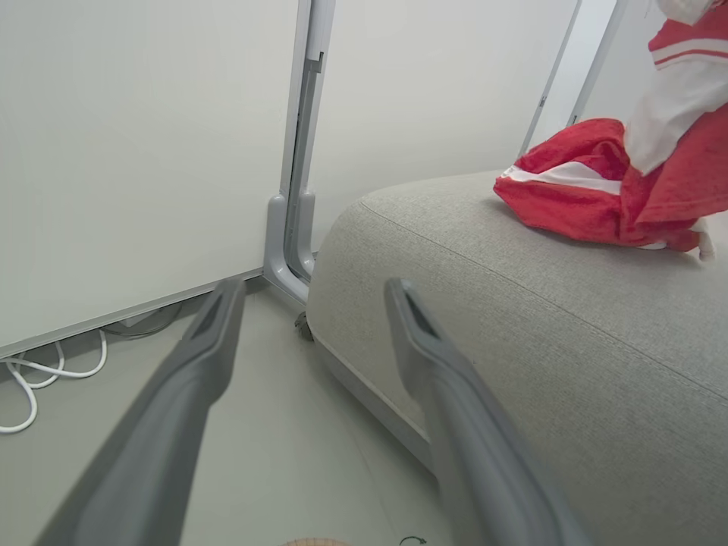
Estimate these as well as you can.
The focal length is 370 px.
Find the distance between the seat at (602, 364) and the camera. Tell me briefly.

Measured from the camera, the seat at (602, 364) is 319 mm away.

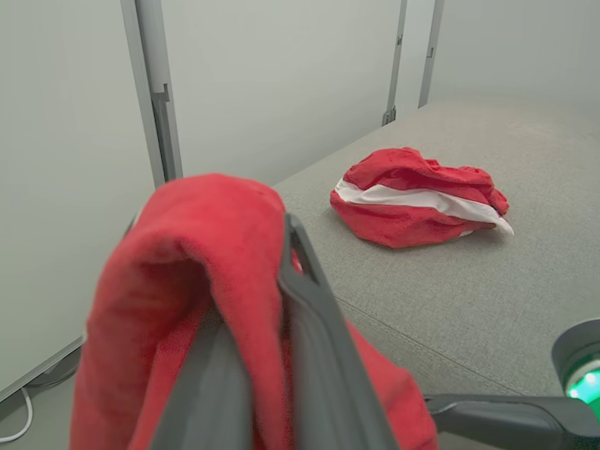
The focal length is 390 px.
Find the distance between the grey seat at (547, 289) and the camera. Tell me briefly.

Measured from the camera, the grey seat at (547, 289) is 437 mm away.

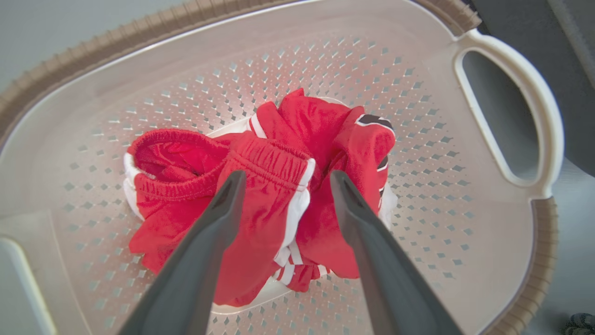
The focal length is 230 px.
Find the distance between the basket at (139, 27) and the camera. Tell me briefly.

Measured from the camera, the basket at (139, 27) is 109 mm away.

